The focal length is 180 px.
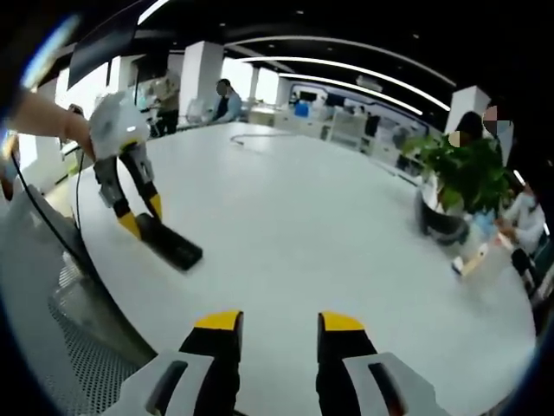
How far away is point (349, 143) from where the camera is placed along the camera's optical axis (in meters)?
2.187

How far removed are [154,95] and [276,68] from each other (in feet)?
14.014

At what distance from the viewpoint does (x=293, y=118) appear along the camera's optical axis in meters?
2.371

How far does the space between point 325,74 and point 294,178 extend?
17.960ft

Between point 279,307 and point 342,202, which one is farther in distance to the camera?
point 342,202

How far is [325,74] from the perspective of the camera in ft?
12.372

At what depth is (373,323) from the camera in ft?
0.571

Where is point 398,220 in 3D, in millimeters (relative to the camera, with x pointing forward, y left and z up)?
(381, -298, 7)

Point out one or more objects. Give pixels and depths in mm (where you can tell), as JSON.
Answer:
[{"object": "table", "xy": [312, 217], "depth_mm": 329}, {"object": "cable", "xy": [251, 134]}]

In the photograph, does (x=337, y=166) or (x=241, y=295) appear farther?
(x=337, y=166)

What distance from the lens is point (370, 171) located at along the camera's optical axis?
0.668 m

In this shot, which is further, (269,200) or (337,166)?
(337,166)

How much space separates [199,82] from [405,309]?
4.067 metres

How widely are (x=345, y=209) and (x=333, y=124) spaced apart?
7.476 feet

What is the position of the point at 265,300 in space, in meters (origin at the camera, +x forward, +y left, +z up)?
(0.189, 0.013, -0.085)

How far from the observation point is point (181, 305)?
163mm

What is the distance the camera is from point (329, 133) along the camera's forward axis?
2.244 metres

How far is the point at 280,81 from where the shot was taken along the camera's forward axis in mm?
4283
